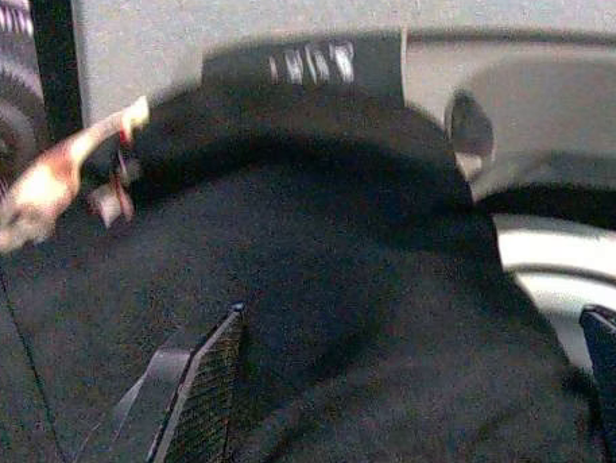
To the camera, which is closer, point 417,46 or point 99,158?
point 99,158

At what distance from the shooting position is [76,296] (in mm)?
127

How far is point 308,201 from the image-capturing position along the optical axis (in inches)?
5.86

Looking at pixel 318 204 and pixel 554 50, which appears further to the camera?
pixel 554 50

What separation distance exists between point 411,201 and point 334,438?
0.08 meters

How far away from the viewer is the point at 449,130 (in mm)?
277

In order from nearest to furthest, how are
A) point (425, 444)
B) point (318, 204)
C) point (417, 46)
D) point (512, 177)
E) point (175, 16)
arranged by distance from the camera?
1. point (425, 444)
2. point (318, 204)
3. point (417, 46)
4. point (512, 177)
5. point (175, 16)

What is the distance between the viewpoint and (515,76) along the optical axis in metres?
0.31

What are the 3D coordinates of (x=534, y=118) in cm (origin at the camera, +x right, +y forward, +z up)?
(14.2, 33.2, 7.1)

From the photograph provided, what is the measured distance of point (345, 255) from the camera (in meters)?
0.14

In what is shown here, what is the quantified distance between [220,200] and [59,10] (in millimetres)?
441

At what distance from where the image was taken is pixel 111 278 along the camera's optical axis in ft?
0.42

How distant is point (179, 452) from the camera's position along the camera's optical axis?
7.7cm

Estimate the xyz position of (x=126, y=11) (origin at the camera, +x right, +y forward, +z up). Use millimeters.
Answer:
(-156, 496, 191)

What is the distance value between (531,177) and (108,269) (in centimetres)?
32.2

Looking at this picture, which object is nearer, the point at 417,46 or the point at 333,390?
the point at 333,390

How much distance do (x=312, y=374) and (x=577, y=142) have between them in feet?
1.04

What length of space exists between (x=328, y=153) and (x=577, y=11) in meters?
0.47

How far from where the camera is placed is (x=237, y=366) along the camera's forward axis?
100 millimetres

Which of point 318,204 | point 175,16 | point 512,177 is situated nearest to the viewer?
point 318,204

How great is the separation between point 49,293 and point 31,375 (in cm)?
2.2

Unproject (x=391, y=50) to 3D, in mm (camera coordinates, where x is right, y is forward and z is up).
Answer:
(45, 290, 96)

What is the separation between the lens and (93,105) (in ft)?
1.83
